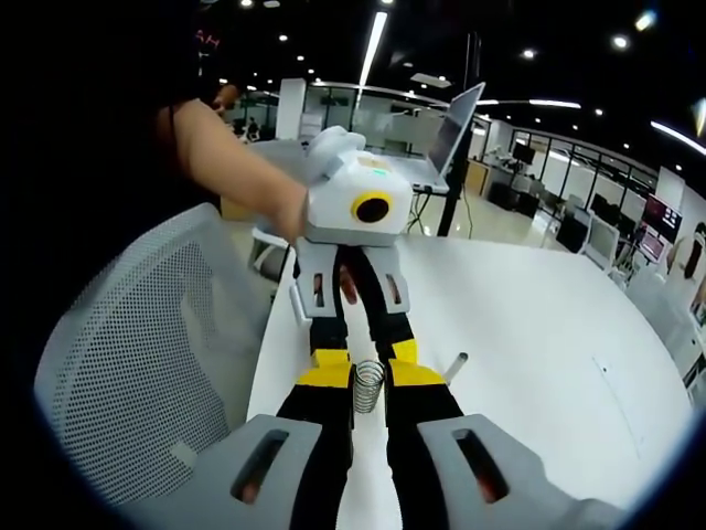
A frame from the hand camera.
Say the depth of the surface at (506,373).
Around 0.25m.

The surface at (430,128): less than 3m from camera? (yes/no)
No

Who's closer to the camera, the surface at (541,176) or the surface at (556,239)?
The surface at (556,239) sits closer.

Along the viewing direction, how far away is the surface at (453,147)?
Estimated at 0.39m.

